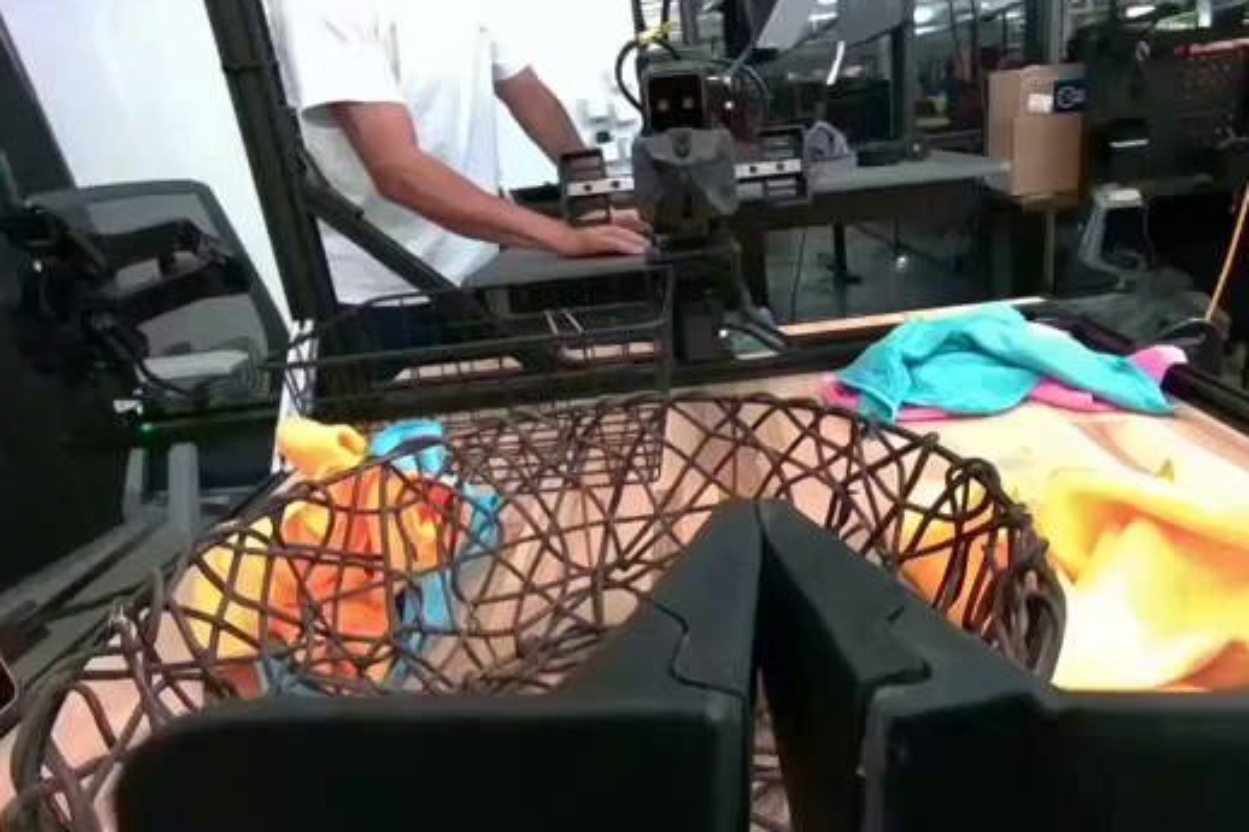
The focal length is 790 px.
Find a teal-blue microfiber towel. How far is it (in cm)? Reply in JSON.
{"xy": [965, 362], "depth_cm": 65.6}
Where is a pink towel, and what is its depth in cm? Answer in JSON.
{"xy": [1151, 360], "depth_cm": 63.7}
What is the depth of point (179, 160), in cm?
277.4
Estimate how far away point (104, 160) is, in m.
2.683
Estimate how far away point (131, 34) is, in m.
2.597
